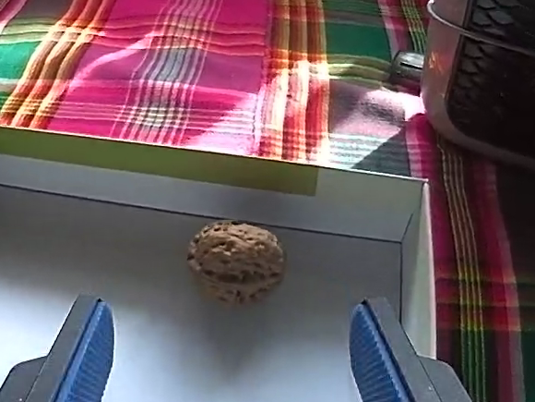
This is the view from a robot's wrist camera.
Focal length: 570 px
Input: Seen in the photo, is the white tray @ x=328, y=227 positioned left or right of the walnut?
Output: right
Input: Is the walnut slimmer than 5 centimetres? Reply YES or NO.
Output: YES
